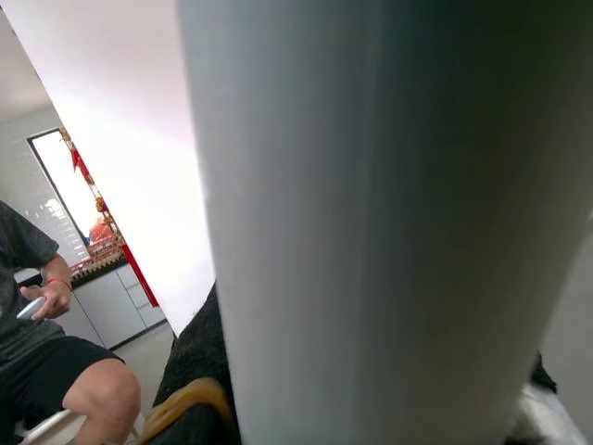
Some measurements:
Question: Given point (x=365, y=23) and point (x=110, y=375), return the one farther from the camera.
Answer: point (x=110, y=375)

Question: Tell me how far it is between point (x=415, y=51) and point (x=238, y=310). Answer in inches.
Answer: 1.9 inches

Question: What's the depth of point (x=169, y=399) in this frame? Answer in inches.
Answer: 2.3 inches

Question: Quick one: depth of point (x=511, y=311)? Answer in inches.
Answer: 2.2 inches

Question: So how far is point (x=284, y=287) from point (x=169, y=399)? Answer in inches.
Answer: 1.0 inches

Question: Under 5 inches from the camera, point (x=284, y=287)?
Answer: yes

